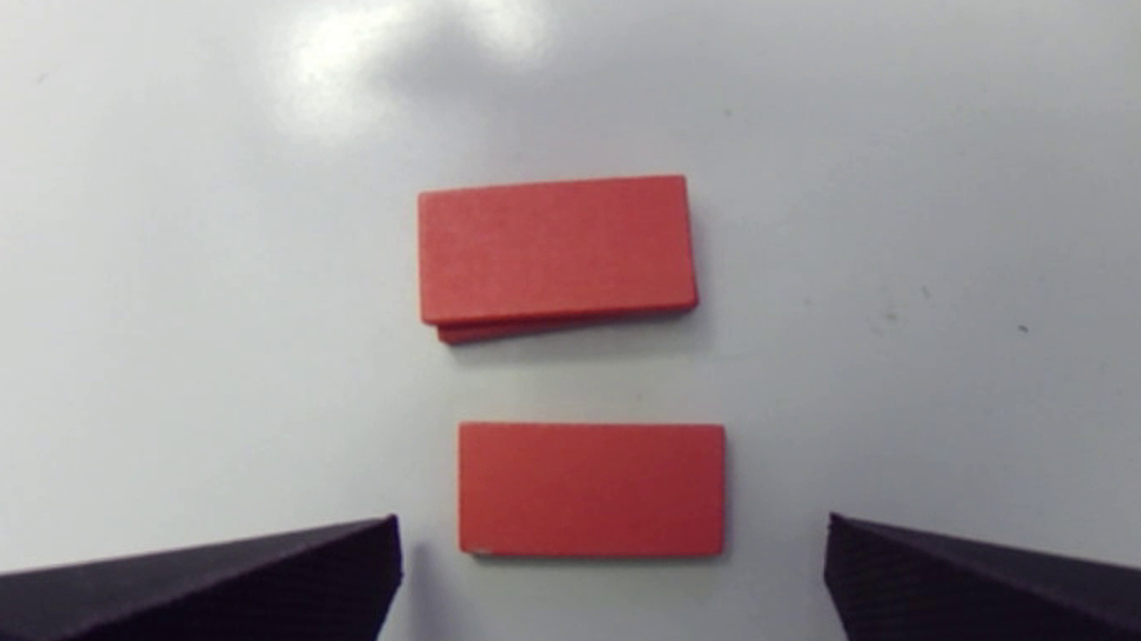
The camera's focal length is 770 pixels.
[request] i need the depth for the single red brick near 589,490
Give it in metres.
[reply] Around 0.117 m.
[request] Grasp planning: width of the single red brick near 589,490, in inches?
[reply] Something like 0.8 in.
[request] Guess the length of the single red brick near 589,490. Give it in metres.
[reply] It measures roughly 0.042 m.
